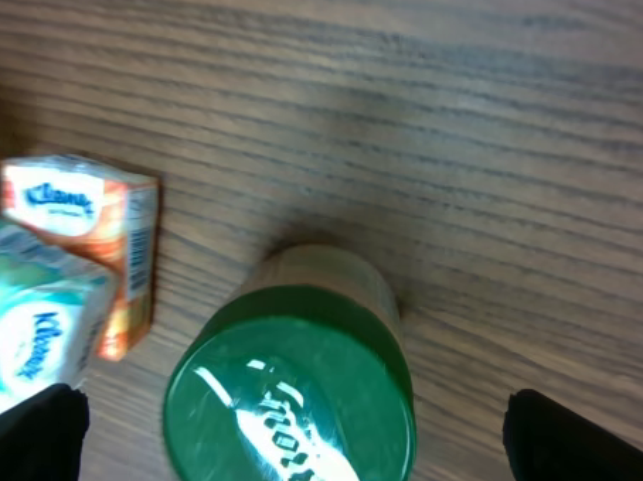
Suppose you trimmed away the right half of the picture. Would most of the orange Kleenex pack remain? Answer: yes
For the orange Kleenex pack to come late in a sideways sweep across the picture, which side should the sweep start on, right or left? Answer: right
